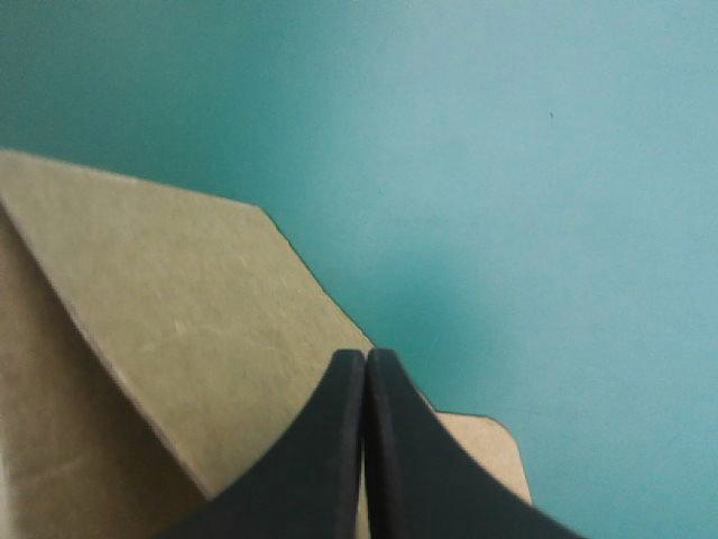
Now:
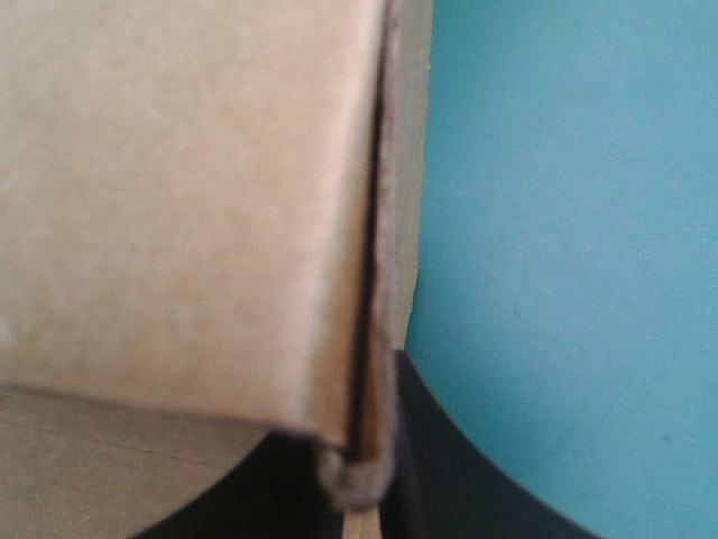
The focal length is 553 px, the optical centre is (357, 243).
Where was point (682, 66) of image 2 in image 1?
[479, 135]
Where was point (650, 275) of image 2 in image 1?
[482, 333]
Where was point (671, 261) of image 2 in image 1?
[497, 317]
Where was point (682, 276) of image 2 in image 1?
[508, 329]
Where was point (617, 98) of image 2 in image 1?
[429, 175]
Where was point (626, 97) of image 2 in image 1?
[436, 172]
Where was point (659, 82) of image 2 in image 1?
[462, 154]
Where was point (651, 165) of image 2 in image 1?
[467, 234]
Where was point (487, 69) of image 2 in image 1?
[310, 163]
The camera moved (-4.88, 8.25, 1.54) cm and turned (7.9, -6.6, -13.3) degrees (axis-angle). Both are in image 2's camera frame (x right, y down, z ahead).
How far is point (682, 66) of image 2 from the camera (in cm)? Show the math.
In image 1: (479, 135)
Lens distortion: small
Without the rotation = (479, 135) rotated by (-7.9, 6.6, 13.3) degrees = (559, 248)
Disparity in y = 248 - 66 = 182 px
Pixels from centre = 248 - 243 = 5 px
Depth = (focal length * move down - pixels from centre * move ahead) / disparity = (553 * 8.25 - 5 * 1.54) / 182 = (4562.25 - 7.7) / 182 = 4554.55 / 182 = 25.0 cm
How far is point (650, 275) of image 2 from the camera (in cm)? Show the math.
In image 1: (482, 333)
Lens distortion: small
Without the rotation = (482, 333) rotated by (-7.9, 6.6, 13.3) degrees = (521, 454)
Disparity in y = 454 - 275 = 179 px
Pixels from centre = 454 - 243 = 211 px
Depth = (focal length * move down - pixels from centre * move ahead) / disparity = (553 * 8.25 - 211 * 1.54) / 179 = (4562.25 - 324.94) / 179 = 4237.31 / 179 = 23.7 cm
